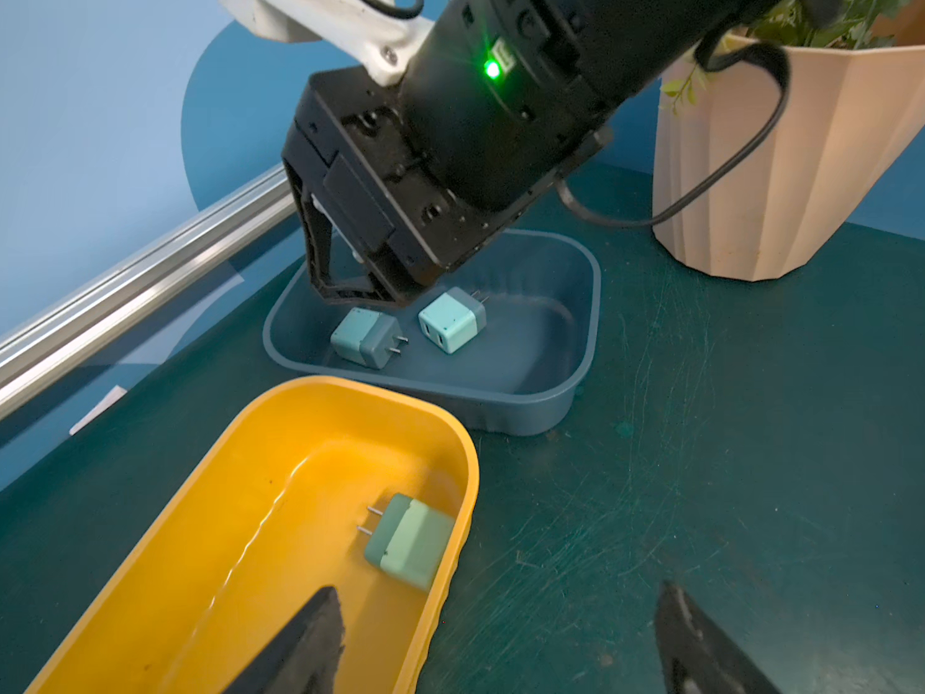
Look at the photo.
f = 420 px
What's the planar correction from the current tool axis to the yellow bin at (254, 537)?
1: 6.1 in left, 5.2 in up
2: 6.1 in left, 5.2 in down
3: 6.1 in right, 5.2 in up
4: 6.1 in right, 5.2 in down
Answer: 2
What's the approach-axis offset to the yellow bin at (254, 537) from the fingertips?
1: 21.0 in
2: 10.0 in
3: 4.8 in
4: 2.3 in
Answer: 3
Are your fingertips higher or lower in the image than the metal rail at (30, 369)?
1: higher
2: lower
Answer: 2
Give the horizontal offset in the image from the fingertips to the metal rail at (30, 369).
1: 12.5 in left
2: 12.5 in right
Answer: 1
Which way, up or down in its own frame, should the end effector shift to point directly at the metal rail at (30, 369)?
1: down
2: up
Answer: 1
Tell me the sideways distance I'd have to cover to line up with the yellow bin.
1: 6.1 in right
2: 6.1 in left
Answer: 2
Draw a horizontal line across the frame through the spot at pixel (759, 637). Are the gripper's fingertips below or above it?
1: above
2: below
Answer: 1
